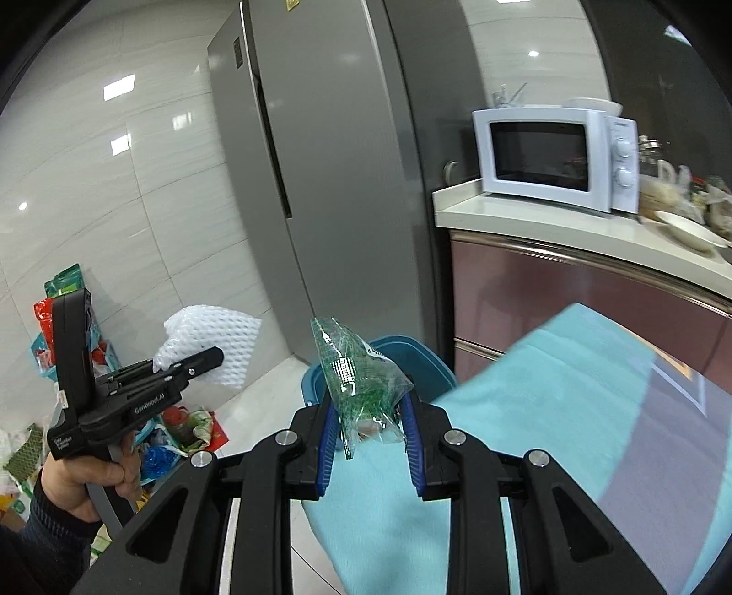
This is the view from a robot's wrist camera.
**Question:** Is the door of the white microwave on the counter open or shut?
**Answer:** Shut

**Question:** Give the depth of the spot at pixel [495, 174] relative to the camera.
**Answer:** In this image, the depth of the spot at pixel [495, 174] is roughly 26.0 in.

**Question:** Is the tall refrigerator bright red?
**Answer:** No, the refrigerator is grey.

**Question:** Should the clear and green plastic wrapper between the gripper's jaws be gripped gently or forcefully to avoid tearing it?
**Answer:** Gently

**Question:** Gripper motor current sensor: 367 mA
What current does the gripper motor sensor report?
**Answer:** 367 mA

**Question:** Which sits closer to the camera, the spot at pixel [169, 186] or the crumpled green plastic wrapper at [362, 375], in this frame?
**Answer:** Of the spot at pixel [169, 186] and the crumpled green plastic wrapper at [362, 375], the camera is closer to the crumpled green plastic wrapper at [362, 375].

